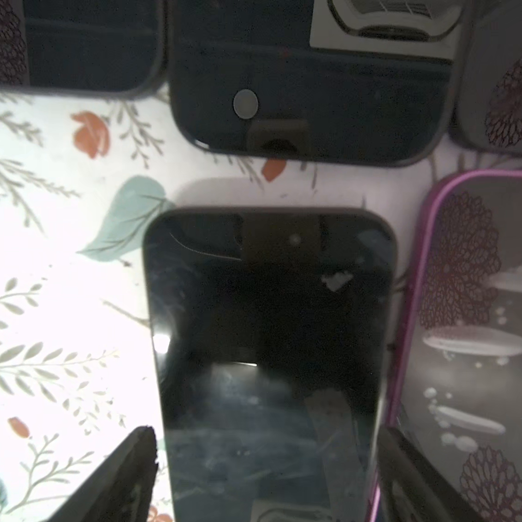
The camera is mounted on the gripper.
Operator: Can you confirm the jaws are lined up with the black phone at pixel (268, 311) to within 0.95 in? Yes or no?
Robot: no
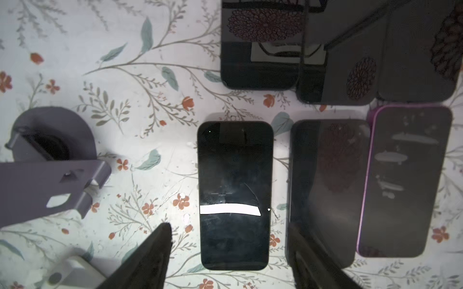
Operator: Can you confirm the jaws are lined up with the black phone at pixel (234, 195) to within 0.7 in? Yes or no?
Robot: no
